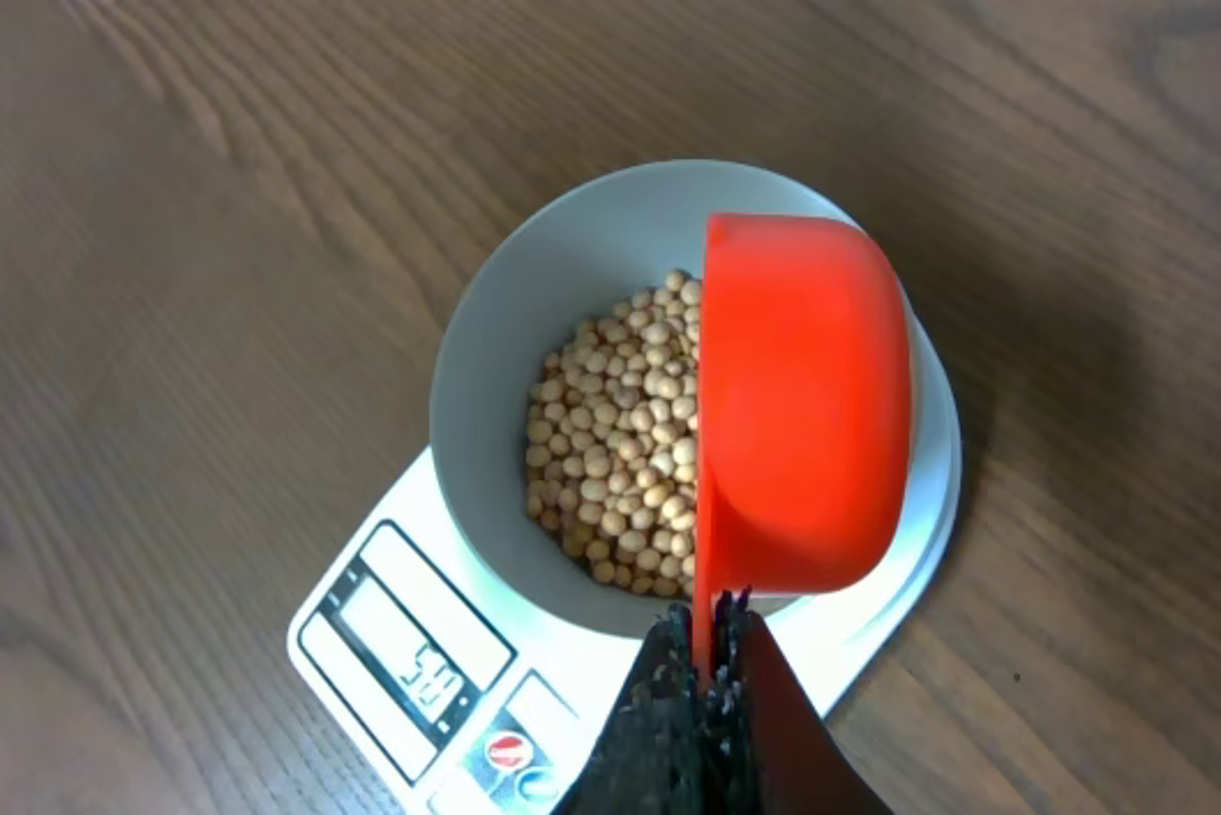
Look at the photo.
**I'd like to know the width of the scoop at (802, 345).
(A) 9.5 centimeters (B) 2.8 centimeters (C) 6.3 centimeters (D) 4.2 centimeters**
(B)

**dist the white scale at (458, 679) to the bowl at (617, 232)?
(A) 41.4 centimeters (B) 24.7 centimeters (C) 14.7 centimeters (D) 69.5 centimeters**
(C)

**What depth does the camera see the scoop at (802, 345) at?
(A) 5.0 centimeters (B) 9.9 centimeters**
(B)

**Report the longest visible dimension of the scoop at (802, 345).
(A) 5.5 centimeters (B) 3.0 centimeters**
(A)

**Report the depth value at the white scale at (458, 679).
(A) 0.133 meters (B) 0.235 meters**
(B)

